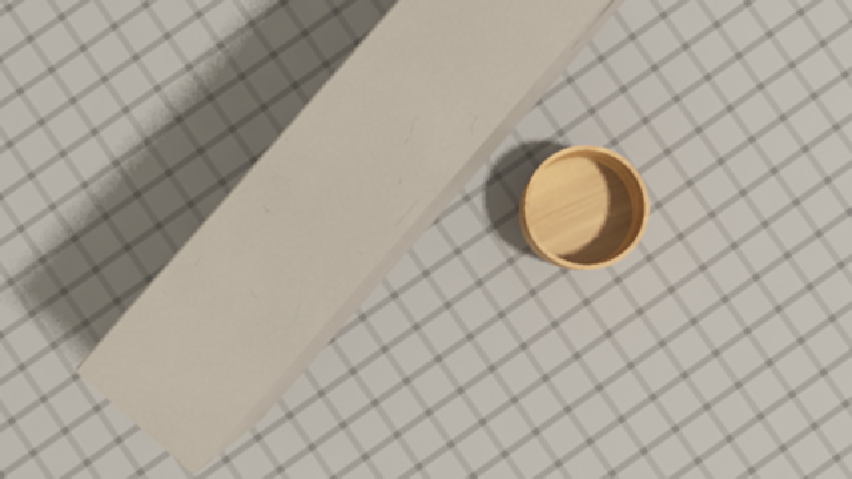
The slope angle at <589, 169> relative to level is 0 degrees.
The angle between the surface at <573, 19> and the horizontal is 0 degrees.
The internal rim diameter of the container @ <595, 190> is 3 cm.
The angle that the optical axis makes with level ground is 88 degrees.
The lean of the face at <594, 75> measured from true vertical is 90 degrees.
